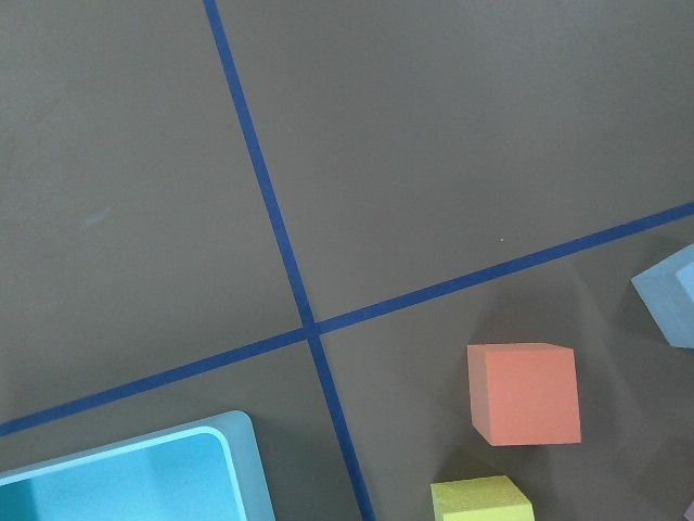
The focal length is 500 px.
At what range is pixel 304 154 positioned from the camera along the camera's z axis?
415 millimetres

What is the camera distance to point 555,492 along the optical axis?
38.8 centimetres

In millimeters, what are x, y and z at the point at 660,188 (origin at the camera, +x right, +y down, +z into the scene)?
(255, -60, 407)

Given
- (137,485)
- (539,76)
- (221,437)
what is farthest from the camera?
(539,76)

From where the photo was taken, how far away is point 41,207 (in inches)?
16.40

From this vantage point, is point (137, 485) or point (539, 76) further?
point (539, 76)

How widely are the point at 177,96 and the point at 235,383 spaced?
0.797 ft

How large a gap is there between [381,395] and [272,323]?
0.10 m

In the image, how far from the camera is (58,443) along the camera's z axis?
0.40 meters

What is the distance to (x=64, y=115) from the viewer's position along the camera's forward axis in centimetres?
42.3

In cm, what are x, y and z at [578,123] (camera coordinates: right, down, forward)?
(19.0, -11.4, 41.3)

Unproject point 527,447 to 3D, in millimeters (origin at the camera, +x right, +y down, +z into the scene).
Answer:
(140, 144, 391)

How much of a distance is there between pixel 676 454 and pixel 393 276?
259mm

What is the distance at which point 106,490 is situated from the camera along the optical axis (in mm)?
391

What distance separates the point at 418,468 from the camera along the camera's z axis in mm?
392

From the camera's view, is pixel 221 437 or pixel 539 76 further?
pixel 539 76

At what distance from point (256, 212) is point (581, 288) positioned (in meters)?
0.27

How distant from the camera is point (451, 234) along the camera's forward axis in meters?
0.41

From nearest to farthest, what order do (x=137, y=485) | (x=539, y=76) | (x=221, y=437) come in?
(x=221, y=437) < (x=137, y=485) < (x=539, y=76)

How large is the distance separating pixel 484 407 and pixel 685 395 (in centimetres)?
17.5

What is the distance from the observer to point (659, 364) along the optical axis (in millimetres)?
395

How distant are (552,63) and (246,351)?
1.130 ft

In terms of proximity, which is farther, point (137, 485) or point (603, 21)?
point (603, 21)
